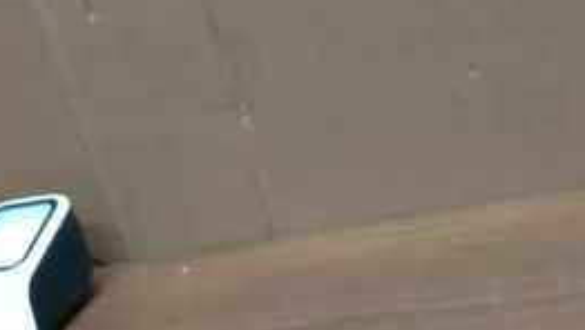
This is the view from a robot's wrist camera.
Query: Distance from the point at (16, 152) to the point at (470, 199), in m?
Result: I get 0.408 m.
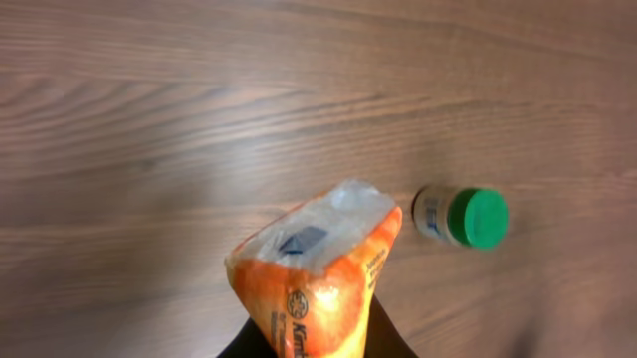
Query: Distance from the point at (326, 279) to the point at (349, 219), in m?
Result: I get 0.024 m.
